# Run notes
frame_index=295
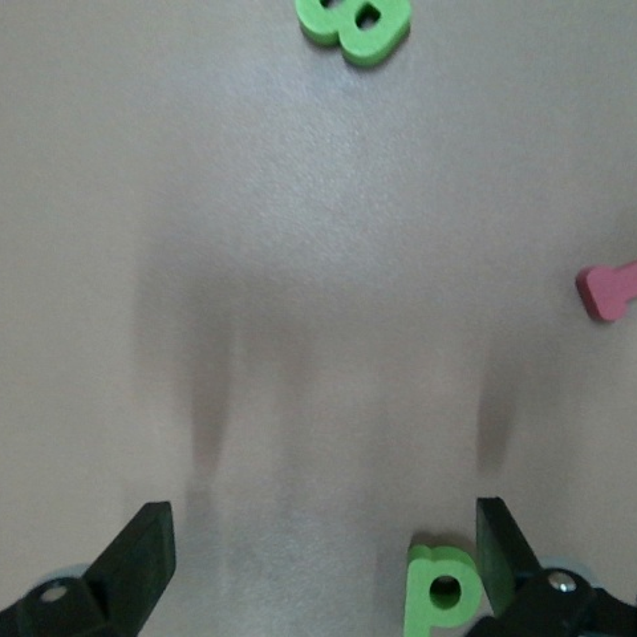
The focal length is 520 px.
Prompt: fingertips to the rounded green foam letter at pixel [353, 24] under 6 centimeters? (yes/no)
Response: no

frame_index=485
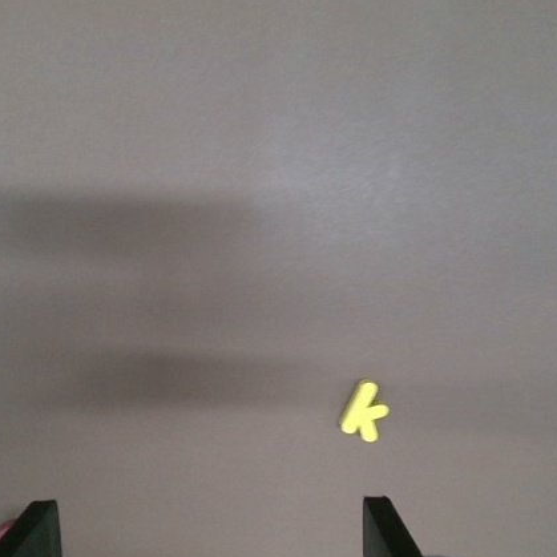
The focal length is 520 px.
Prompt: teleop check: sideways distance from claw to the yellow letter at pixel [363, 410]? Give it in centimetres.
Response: 8.0 centimeters to the right

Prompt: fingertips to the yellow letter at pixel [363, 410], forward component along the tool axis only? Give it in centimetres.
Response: around 13.3 centimeters

